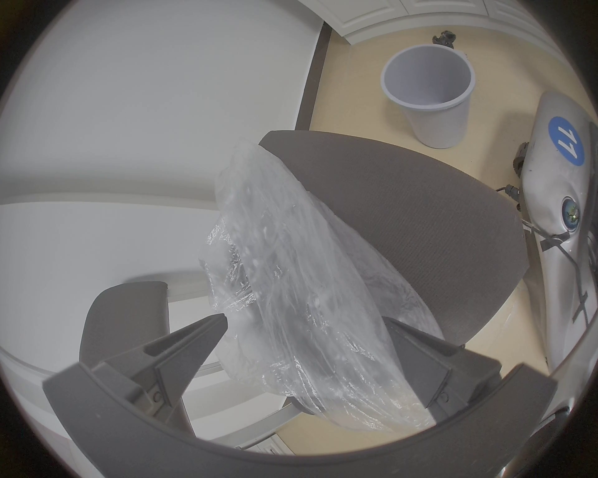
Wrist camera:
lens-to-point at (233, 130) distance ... 56.8 centimeters
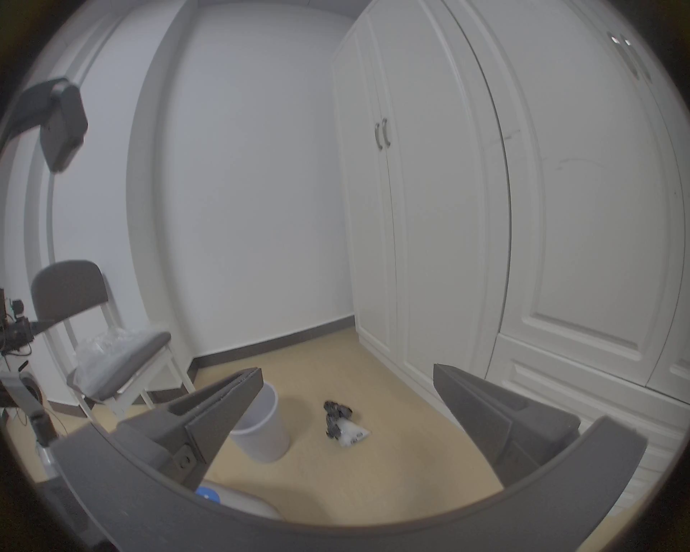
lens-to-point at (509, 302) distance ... 33.4 centimeters
